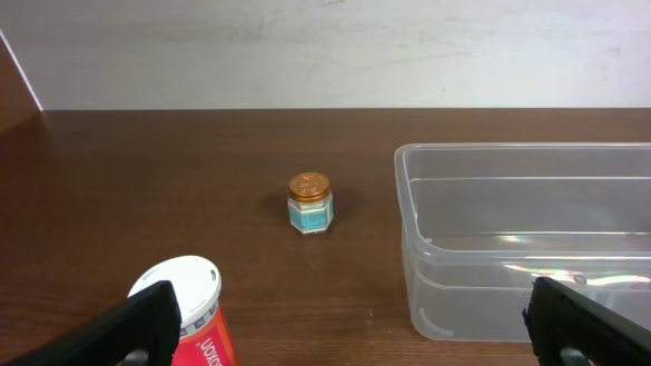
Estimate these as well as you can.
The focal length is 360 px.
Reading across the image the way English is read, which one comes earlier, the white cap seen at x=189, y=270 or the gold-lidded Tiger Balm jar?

the white cap

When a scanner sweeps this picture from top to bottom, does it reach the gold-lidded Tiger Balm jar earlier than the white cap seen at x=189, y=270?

yes

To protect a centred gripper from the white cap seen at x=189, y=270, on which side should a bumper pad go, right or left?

left

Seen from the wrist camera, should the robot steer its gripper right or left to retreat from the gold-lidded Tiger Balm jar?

right

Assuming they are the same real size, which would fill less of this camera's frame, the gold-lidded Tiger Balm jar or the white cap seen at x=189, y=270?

the gold-lidded Tiger Balm jar

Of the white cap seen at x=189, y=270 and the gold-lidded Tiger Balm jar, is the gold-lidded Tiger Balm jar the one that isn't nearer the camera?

yes

